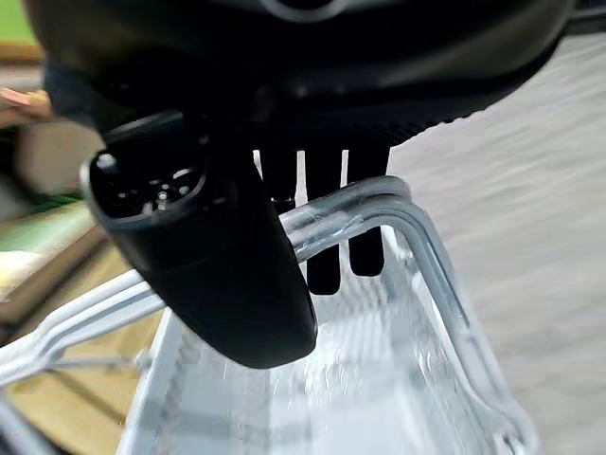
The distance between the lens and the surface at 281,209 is 11.8 cm.
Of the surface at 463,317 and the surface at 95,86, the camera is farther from the surface at 463,317.
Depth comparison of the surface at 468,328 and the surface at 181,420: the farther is the surface at 181,420.
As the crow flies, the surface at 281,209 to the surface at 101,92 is 7.5 cm.
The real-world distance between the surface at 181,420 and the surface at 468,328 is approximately 25.5 cm.
